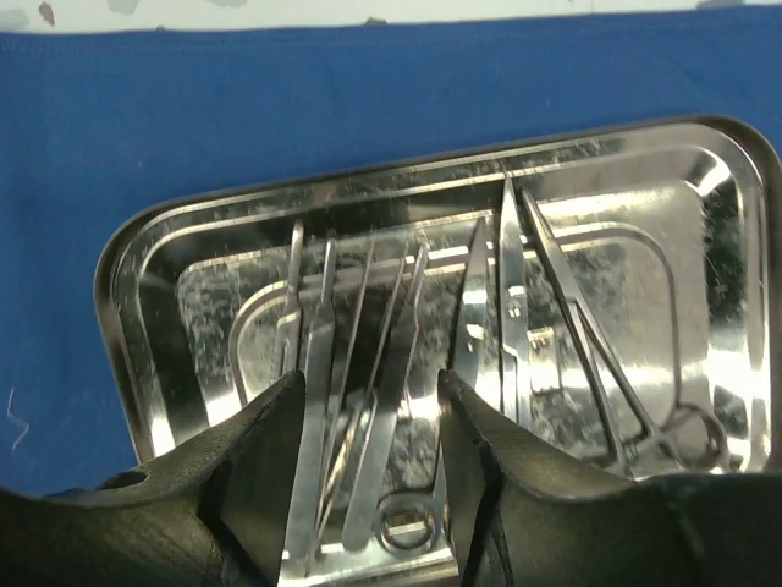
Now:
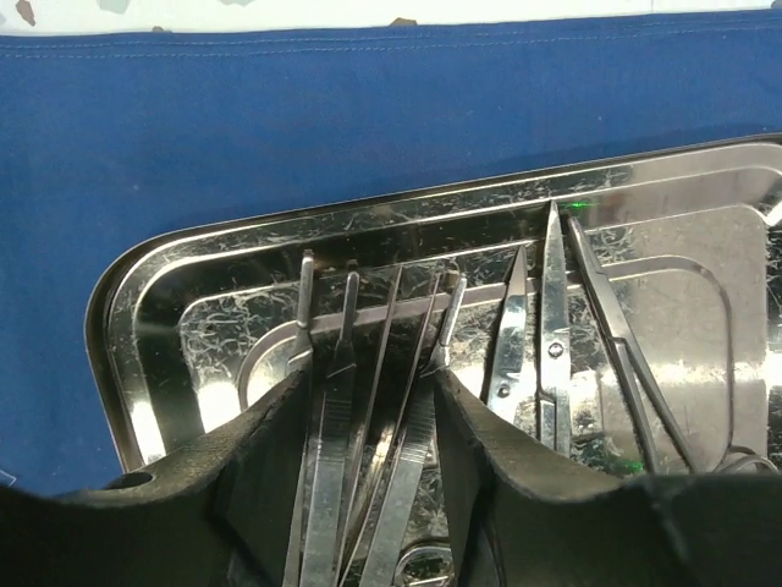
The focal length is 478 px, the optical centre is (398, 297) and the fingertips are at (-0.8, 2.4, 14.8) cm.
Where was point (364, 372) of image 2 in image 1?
[342, 330]
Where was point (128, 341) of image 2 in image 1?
[132, 303]
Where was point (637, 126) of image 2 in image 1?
[581, 110]
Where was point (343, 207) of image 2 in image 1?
[323, 180]
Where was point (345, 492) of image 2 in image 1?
[326, 441]
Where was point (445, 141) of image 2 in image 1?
[411, 123]
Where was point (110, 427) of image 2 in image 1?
[116, 381]
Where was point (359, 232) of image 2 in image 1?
[337, 204]
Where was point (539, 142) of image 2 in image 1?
[494, 123]
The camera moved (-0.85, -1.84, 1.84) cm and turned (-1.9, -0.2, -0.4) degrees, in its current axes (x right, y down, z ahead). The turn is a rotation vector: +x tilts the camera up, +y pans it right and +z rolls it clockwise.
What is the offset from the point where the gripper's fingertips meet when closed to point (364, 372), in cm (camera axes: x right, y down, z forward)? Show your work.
Same point in image 1: (342, 330)
Lens distortion: small
With the camera's turn undone = (342, 330) rotated by (1.9, 0.2, 0.4) degrees = (344, 314)
Parallax in y = 314 − 372 = -58 px
Pixels from centre = 314 − 297 = 17 px
Depth = (focal length × move down − pixels from centre × move ahead) / parallax = (478 × (-1.84) − 17 × 1.84) / (-58) = (-879.52 − 31.28) / (-58) = -910.8 / (-58) = 15.7 cm
Right of the camera = (x − centre x) × depth / focal length = (364 − 398) × 15.7 / 478 = -1.1 cm
Down from the camera = (y − centre y) × depth / focal length = (372 − 297) × 15.7 / 478 = 2.5 cm
Offset = (right, down, depth) − fingertips = (-1.1, 2.5, 15.7) − (-0.8, 2.4, 14.8) = (-0.3, 0.1, 0.9) cm
Would closing now pinch that exact spot? maybe
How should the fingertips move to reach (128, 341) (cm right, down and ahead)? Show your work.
Same point in image 1: (132, 303)
Lens distortion: small
With the camera's turn undone = (132, 303) rotated by (1.9, 0.2, 0.4) degrees = (134, 285)
Parallax in y = 285 − 341 = -56 px
Pixels from centre = 285 − 297 = -12 px
Depth = (focal length × move down − pixels from centre × move ahead) / parallax = (478 × (-1.84) − (-12) × 1.84) / (-56) = (-879.52 − (-22.08)) / (-56) = -857.44 / (-56) = 15.3 cm
Right of the camera = (x − centre x) × depth / focal length = (128 − 398) × 15.3 / 478 = -8.6 cm
Down from the camera = (y − centre y) × depth / focal length = (341 − 297) × 15.3 / 478 = 1.4 cm
Offset = (right, down, depth) − fingertips = (-8.6, 1.4, 15.3) − (-0.8, 2.4, 14.8) = (-7.8, -1.0, 0.5) cm
Would closing now pinch that exact spot? no
